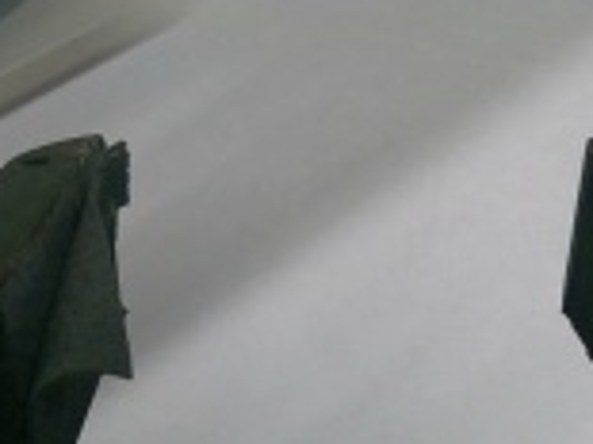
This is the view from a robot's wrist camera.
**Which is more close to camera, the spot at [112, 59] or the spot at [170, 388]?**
the spot at [170, 388]

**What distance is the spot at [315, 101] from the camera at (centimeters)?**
around 21.1 cm

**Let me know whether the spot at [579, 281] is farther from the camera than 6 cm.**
yes

